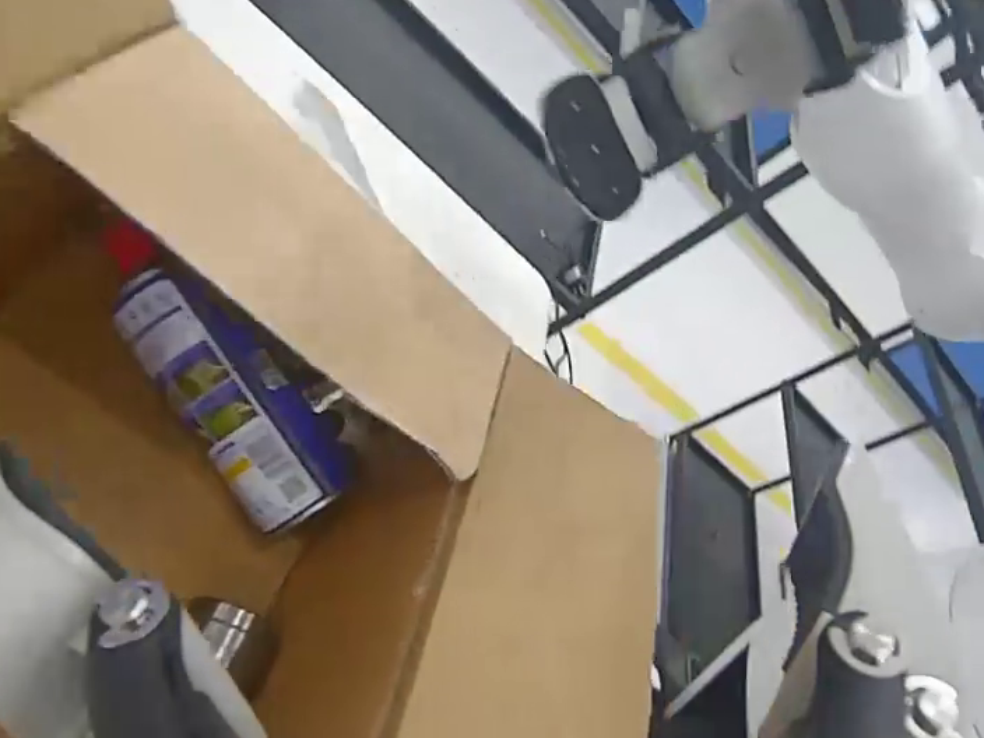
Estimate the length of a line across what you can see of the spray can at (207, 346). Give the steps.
True size ≈ 19.8 cm
Edge pixels: (118, 221), (322, 508)
Size in the image = √((322 − 118)² + (508 − 221)²) = 352 px
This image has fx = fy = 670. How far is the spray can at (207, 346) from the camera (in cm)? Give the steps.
Depth = focal length × true size ÷ size in the image = 670 × 19.8 ÷ 352 = 37.7 cm
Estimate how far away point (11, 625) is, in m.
0.071
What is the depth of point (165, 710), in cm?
6.9
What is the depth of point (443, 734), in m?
0.244
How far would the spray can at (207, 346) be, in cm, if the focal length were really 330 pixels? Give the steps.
Depth = focal length × true size ÷ size in the image = 330 × 19.8 ÷ 352 = 18.6 cm
